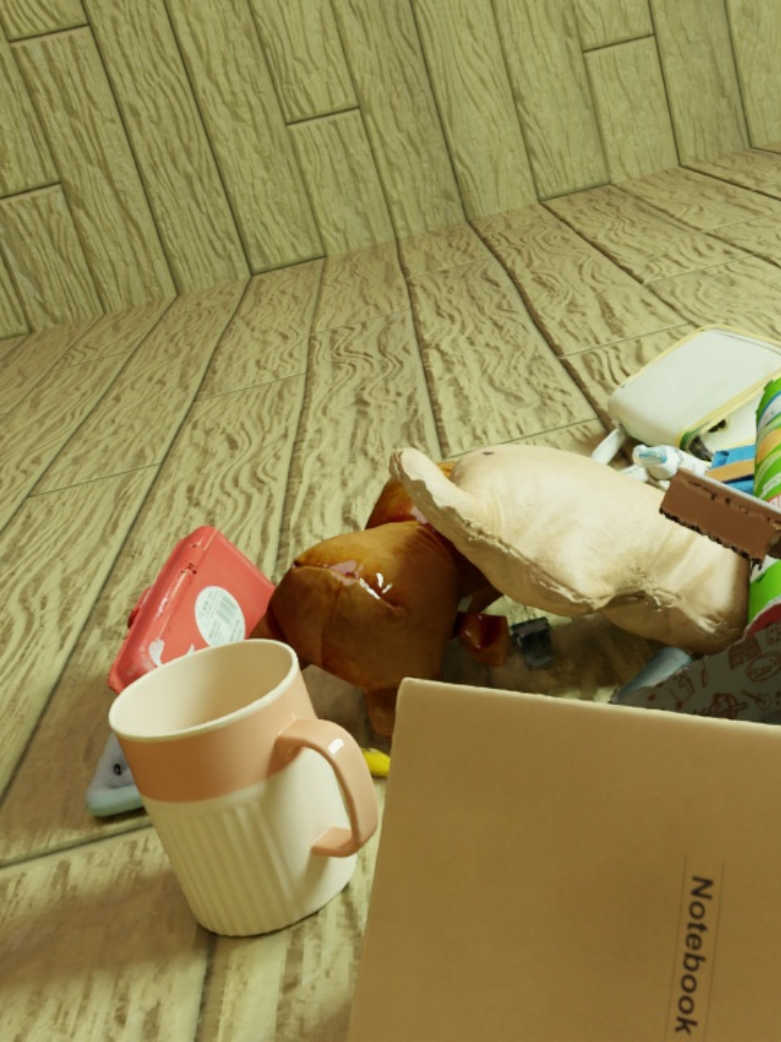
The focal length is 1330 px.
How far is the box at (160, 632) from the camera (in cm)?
77.8
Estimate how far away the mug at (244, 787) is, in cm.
58.5
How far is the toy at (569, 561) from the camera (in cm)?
69.6
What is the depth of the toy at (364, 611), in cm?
76.2
